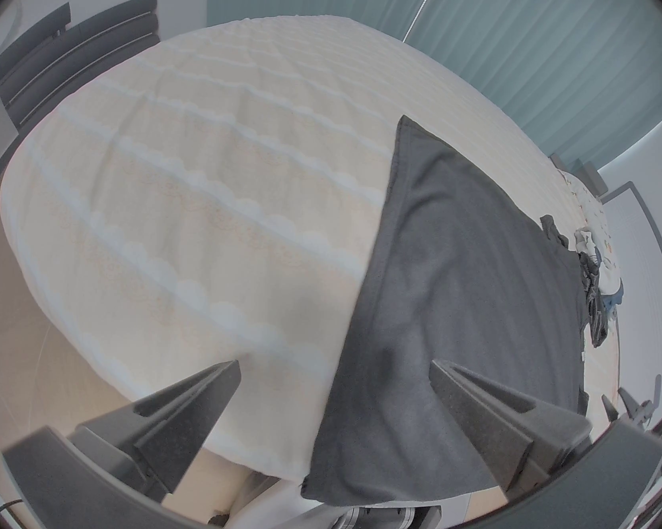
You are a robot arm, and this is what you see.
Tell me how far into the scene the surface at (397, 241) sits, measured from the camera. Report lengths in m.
About 0.175 m.

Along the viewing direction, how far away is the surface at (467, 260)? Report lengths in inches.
About 7.6 in.

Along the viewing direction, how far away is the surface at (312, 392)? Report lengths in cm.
About 12.2 cm.

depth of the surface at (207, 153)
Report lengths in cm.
About 15.8 cm.

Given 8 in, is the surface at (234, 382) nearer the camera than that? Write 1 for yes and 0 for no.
1

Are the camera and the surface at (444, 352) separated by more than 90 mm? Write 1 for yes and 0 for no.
1

